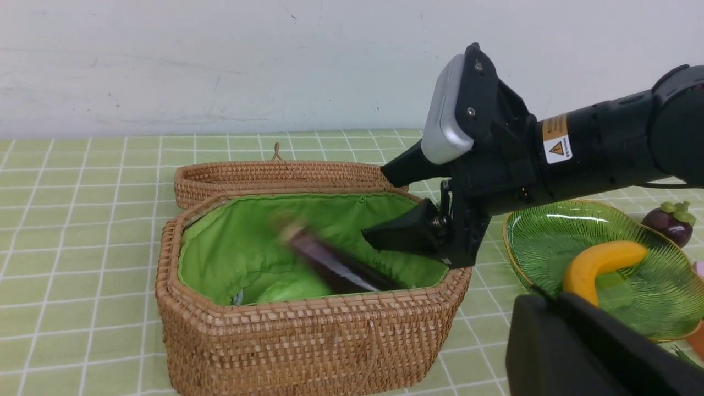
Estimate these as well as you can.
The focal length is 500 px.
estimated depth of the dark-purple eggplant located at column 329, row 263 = 50.4 centimeters.
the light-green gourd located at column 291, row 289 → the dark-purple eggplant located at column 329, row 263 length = 4.6 centimeters.
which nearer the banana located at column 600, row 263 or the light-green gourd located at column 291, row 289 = The light-green gourd.
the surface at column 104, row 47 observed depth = 66.6 centimeters.
